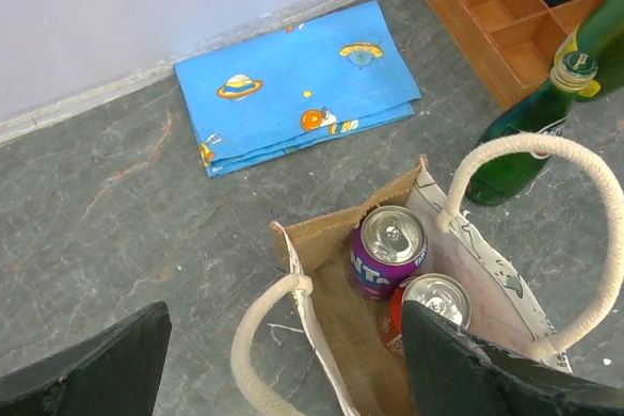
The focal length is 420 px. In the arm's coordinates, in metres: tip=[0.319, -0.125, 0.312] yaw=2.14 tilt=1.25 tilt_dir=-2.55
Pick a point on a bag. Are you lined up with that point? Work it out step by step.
Bag: pixel (369, 379)
Going straight down, the gripper lands at: (306, 377)
Offset right in the image ≈ 0.064 m
Offset up in the image ≈ -0.003 m
Image right, in the arm's axes = (cos(yaw), sin(yaw)) = (cos(2.14), sin(2.14)) = (-0.539, 0.842)
Image up, in the arm's axes = (-sin(yaw), cos(yaw)) = (-0.842, -0.539)
Move = offset right × image right + offset up × image up = 0.064 × (-0.539, 0.842) + (-0.003) × (-0.842, -0.539) = (-0.032, 0.056) m
Goal = tip + move = (0.319, -0.125) + (-0.032, 0.056) = (0.287, -0.069) m
Length of the move = √((-0.032)² + 0.056²) = 0.064 m
Lined up (within 0.02 m)? 0.064 ≥ 0.02, so no
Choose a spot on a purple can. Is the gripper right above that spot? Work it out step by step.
Purple can: pixel (390, 240)
Going straight down, the gripper lands at: (306, 377)
Offset right in the image ≈ 0.076 m
Offset up in the image ≈ 0.100 m
Image right, in the arm's axes = (cos(yaw), sin(yaw)) = (cos(2.14), sin(2.14)) = (-0.539, 0.842)
Image up, in the arm's axes = (-sin(yaw), cos(yaw)) = (-0.842, -0.539)
Move = offset right × image right + offset up × image up = 0.076 × (-0.539, 0.842) + 0.100 × (-0.842, -0.539) = (-0.125, 0.010) m
Goal = tip + move = (0.319, -0.125) + (-0.125, 0.010) = (0.194, -0.115) m
Length of the move = √((-0.125)² + 0.010²) = 0.125 m
Lined up (within 0.02 m)? 0.125 ≥ 0.02, so no
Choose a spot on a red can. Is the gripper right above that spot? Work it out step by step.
Red can: pixel (437, 292)
Going straight down, the gripper lands at: (306, 377)
Offset right in the image ≈ 0.108 m
Offset up in the image ≈ 0.053 m
Image right, in the arm's axes = (cos(yaw), sin(yaw)) = (cos(2.14), sin(2.14)) = (-0.539, 0.842)
Image up, in the arm's axes = (-sin(yaw), cos(yaw)) = (-0.842, -0.539)
Move = offset right × image right + offset up × image up = 0.108 × (-0.539, 0.842) + 0.053 × (-0.842, -0.539) = (-0.103, 0.062) m
Goal = tip + move = (0.319, -0.125) + (-0.103, 0.062) = (0.216, -0.063) m
Length of the move = √((-0.103)² + 0.062²) = 0.120 m
Lined up (within 0.02 m)? 0.120 ≥ 0.02, so no
